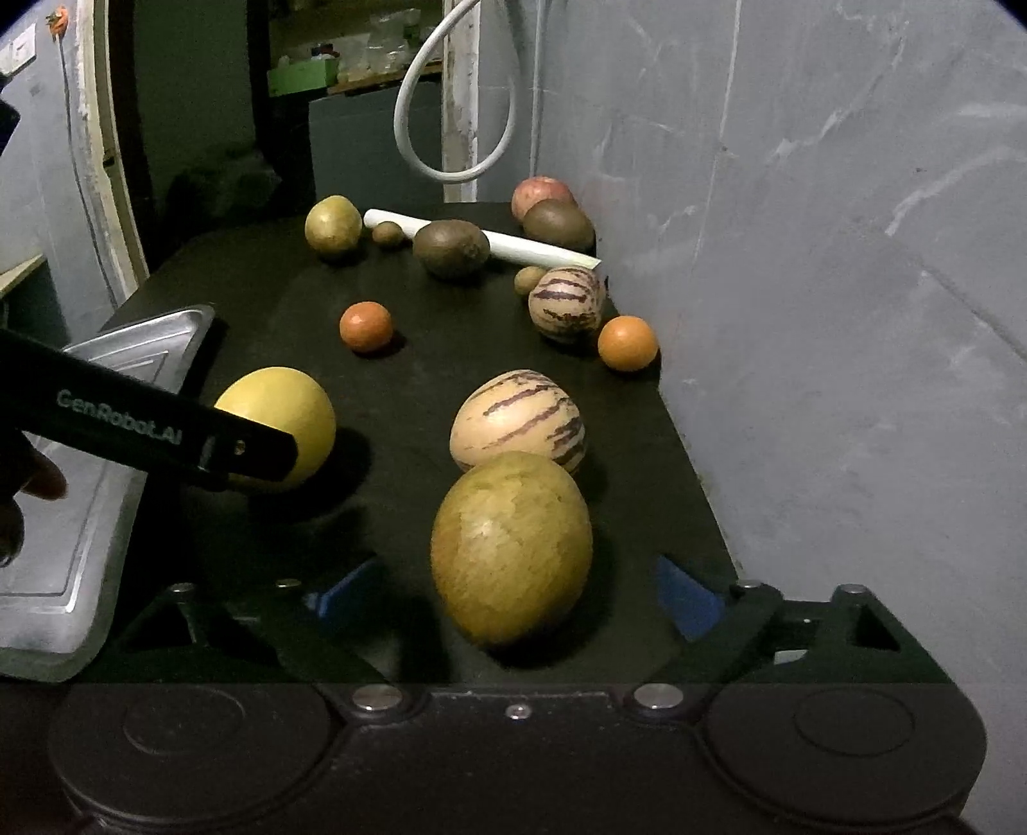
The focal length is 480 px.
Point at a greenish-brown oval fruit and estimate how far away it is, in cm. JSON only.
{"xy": [511, 546], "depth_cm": 14.0}
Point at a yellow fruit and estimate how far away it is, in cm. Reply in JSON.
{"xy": [283, 412], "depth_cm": 17.9}
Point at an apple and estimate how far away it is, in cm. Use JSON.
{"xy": [540, 196], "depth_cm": 41.7}
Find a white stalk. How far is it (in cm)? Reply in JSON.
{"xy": [514, 248], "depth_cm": 37.1}
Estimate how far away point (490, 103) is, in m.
0.633
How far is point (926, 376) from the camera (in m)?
0.093
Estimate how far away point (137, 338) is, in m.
0.299
